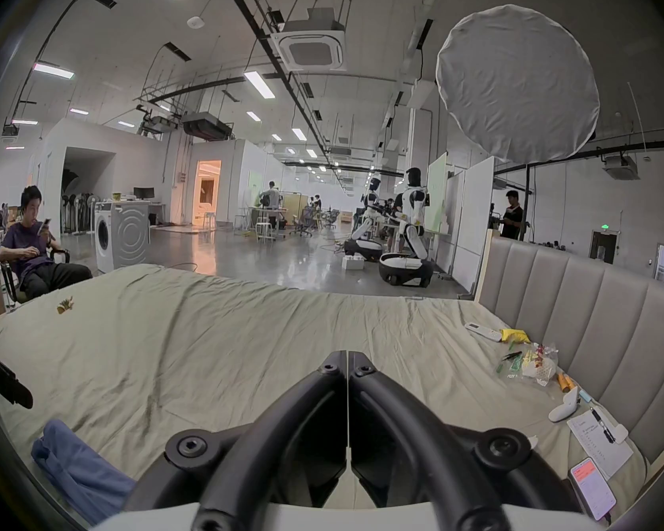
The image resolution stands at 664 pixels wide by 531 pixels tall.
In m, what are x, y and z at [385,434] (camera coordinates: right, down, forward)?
(0.017, 0.058, 0.062)

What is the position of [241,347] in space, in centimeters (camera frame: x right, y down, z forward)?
(-24.1, 21.6, 54.3)

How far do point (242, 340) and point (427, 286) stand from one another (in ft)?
8.987

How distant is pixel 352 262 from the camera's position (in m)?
3.430

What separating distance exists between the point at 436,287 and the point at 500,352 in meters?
2.423

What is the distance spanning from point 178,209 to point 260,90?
475.8 cm

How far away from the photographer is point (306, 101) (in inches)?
237.60

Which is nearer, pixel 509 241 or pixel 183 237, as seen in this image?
pixel 509 241

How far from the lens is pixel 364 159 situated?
280.52 inches

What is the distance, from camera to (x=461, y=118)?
2.866 ft

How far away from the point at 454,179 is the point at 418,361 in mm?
3835

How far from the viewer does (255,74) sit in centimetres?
309.8

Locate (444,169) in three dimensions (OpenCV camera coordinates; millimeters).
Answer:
(1915, -1657, 3322)

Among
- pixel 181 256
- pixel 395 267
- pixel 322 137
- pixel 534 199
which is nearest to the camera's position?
pixel 395 267

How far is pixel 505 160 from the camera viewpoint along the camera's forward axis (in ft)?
2.816

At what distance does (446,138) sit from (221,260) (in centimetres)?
636.7

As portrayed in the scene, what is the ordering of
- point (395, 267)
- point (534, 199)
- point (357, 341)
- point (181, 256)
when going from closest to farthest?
point (357, 341) < point (395, 267) < point (181, 256) < point (534, 199)

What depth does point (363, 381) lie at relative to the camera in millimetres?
81

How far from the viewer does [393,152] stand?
6.707 meters

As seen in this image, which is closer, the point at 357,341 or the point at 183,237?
the point at 357,341

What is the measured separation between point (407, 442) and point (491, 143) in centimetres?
132.3

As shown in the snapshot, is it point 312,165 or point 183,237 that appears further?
point 312,165

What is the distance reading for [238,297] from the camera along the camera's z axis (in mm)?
855
